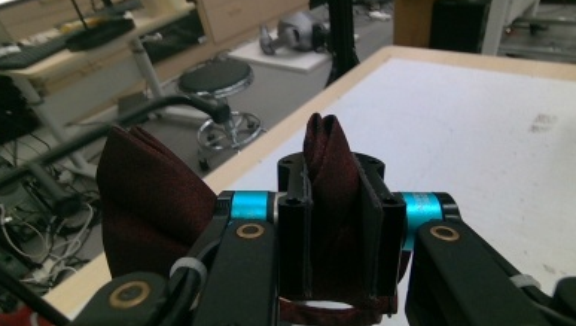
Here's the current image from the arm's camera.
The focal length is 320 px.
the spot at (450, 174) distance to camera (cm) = 38
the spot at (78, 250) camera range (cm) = 129
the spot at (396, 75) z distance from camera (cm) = 60
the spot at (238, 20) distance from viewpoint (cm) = 289
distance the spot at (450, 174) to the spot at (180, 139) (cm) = 164
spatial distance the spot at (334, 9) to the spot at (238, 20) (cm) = 175
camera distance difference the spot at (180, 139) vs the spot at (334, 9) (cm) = 44
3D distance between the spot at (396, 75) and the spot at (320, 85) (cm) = 150
